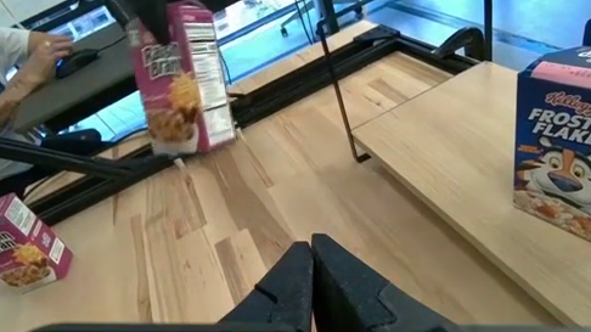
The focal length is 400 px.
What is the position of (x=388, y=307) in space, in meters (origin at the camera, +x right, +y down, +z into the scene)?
(0.015, 0.023, 0.065)

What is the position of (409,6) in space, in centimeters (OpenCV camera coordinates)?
(83.7, -117.8, 302.6)

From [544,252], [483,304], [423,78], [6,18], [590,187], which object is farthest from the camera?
[6,18]

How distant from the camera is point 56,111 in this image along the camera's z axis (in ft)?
2.830

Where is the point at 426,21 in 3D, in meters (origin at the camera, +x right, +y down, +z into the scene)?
(0.870, -0.966, 2.735)

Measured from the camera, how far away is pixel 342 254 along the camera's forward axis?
8.9cm

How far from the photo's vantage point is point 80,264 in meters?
0.511

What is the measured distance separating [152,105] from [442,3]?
9.737 feet

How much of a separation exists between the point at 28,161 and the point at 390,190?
507mm

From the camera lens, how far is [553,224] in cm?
30.5

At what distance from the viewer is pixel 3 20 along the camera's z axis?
7.946 ft

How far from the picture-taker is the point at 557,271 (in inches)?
11.03

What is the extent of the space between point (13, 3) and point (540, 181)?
306.4 cm

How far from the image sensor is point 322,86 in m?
0.687

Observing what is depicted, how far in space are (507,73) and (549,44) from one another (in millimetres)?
1962

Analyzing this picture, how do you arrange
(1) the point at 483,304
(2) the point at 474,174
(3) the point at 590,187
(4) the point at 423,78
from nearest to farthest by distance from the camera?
(3) the point at 590,187, (1) the point at 483,304, (2) the point at 474,174, (4) the point at 423,78

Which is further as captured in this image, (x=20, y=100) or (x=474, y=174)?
(x=20, y=100)

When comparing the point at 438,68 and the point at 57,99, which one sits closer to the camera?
the point at 438,68

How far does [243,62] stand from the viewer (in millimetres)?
3080

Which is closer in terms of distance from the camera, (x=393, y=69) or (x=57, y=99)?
(x=393, y=69)

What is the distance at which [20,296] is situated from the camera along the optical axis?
49.6 centimetres

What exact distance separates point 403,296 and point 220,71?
0.326m

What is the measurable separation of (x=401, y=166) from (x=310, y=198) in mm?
120
